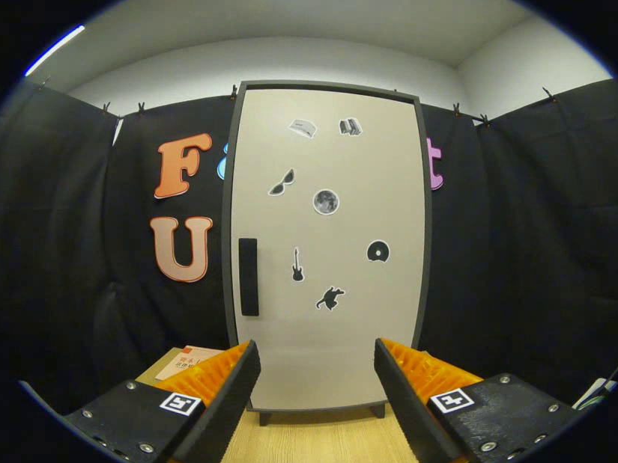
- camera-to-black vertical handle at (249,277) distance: 366 mm.
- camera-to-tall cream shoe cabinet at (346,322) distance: 419 mm.
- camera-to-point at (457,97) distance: 1323 mm.
